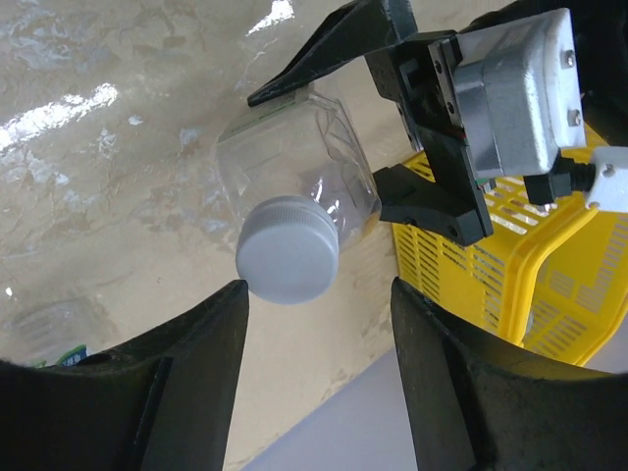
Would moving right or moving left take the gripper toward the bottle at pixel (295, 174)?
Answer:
left
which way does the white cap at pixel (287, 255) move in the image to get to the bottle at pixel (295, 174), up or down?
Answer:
up
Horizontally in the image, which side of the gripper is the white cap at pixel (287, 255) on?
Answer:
left
